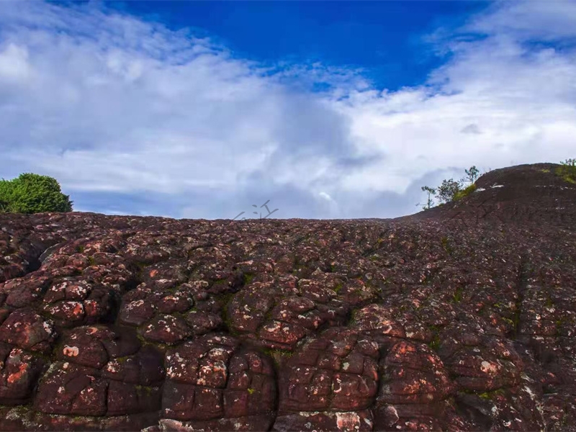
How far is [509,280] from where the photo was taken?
55.0 feet

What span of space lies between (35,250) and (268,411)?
8612mm

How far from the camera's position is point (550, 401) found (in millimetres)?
11001

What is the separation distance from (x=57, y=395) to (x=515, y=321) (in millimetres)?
12730

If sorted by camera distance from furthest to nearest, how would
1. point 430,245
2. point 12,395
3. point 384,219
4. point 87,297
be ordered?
point 384,219, point 430,245, point 87,297, point 12,395

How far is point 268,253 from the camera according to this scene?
14.7 meters

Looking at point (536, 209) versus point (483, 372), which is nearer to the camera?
point (483, 372)

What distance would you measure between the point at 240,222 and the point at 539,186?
3024cm

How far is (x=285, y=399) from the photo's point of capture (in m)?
9.16

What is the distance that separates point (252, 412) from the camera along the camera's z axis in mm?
8971

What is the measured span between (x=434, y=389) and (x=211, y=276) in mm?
5896

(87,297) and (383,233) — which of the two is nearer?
(87,297)

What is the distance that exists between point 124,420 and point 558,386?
1051cm

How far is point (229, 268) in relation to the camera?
12.9 metres

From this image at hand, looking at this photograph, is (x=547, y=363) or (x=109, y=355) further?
(x=547, y=363)

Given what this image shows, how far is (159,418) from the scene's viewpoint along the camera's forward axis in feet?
28.4

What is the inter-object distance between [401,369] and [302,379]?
2.10m

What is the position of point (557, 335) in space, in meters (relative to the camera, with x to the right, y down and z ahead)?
(8.08, 3.59, 13.97)

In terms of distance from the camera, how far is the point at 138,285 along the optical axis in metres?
11.5

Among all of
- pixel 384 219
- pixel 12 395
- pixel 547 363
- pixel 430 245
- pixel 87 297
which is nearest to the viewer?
pixel 12 395

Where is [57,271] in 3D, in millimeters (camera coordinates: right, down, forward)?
(-5447, 1320, 11064)

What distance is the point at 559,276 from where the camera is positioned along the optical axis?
1733 centimetres

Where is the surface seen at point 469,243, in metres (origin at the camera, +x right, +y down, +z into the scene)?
(8.07, 1.21, 20.81)
